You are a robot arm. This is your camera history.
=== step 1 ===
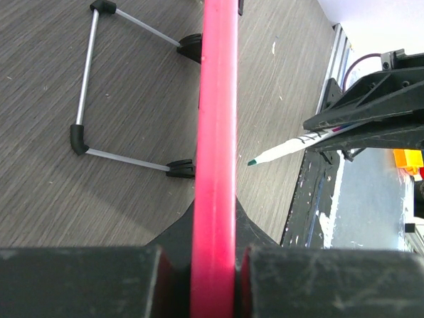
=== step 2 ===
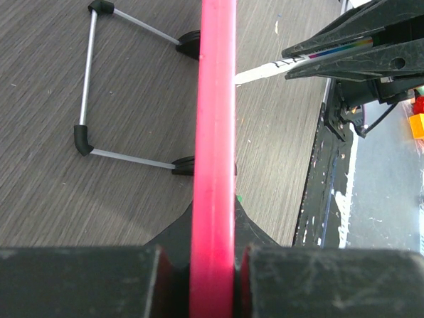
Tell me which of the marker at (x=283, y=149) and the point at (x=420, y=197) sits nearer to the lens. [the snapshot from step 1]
the marker at (x=283, y=149)

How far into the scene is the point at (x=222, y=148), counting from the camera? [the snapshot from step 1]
2.6 inches

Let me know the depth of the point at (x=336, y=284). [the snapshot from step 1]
1.2 inches

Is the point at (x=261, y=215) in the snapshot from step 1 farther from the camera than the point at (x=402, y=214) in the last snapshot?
no

